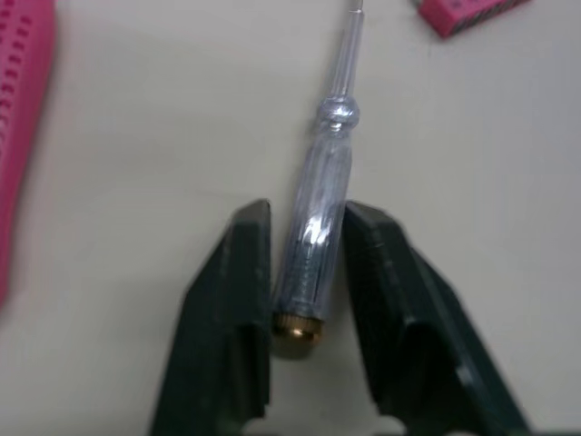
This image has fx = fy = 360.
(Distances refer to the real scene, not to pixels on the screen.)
**What is the distance between pixel column 328, row 321 and pixel column 45, row 182, measured point to point? Roughly is fine. Spell it out.**
Three inches

**Estimate how far from the lens pixel column 328, row 321 is. Roughly is fine. Spell it out.**
Three inches

**Of pixel column 387, row 414 and pixel column 50, row 221, is the latter farther from the camera? (Y/N)**
Y

**please estimate depth for pixel column 45, row 182
Roughly is fine. Spell it out.**
Four inches

**Tell me how far into the scene pixel column 391, row 252 sits, measured from the camera. Roughly is fine. Spell it out.**
Three inches

**Measure how far pixel column 471, row 336 and pixel column 387, row 414 are from each other. Roughly is fine. Spell it out.**
One inch

**Looking at this photo, what's the depth of pixel column 379, row 257? Roughly is fine. Spell it out.**
Three inches

**I want to know how far pixel column 379, row 257 is from pixel column 50, row 221. Roughly is fine. Spell it out.**
Three inches

